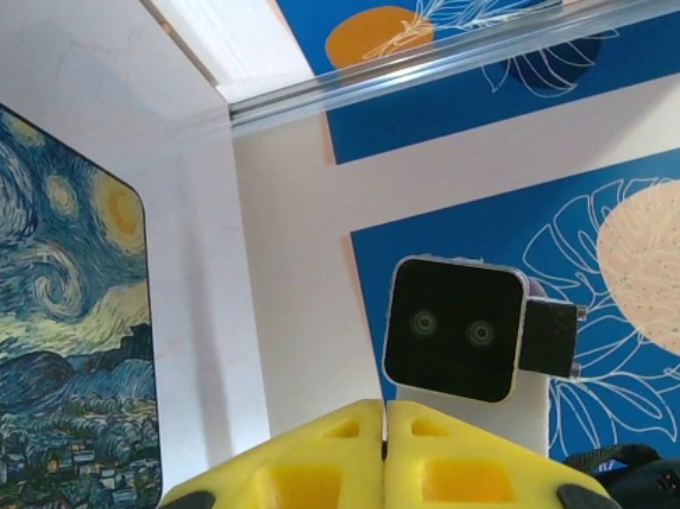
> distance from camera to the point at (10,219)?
23cm
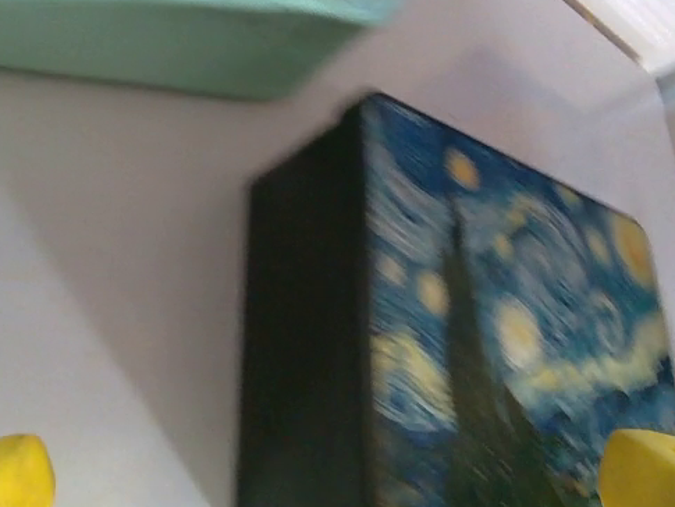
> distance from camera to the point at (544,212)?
27cm
